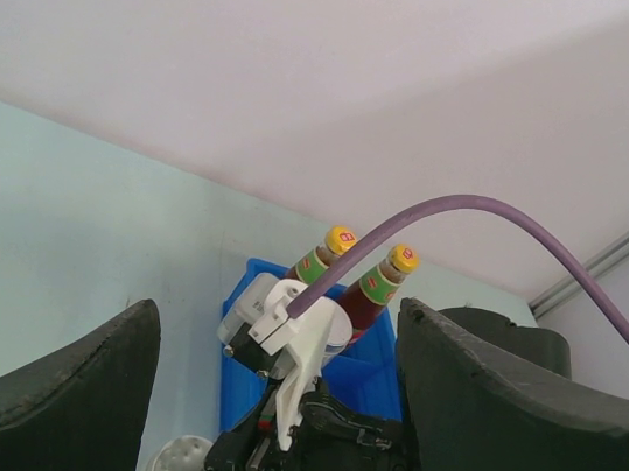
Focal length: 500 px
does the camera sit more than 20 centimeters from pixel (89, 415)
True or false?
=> False.
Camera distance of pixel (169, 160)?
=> 74.5 centimeters.
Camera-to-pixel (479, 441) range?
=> 9.0 centimeters.
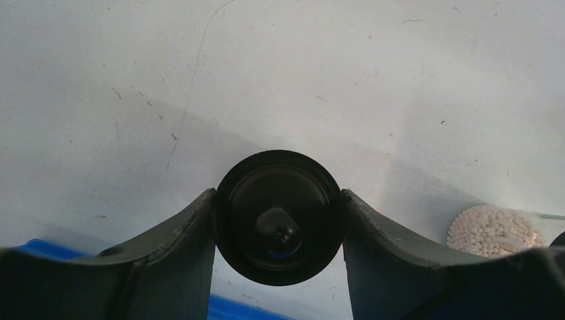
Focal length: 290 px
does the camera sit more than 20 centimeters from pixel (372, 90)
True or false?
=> True.
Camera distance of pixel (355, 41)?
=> 24.5 centimeters.
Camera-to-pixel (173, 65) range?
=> 24.2 centimeters.
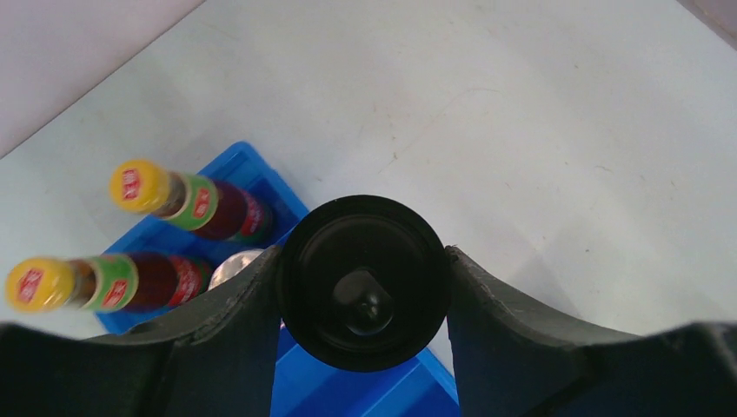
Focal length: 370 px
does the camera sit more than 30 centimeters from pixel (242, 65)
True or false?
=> True.
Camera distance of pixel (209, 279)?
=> 37.8 centimeters.
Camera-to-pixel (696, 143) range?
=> 40.1 centimeters.
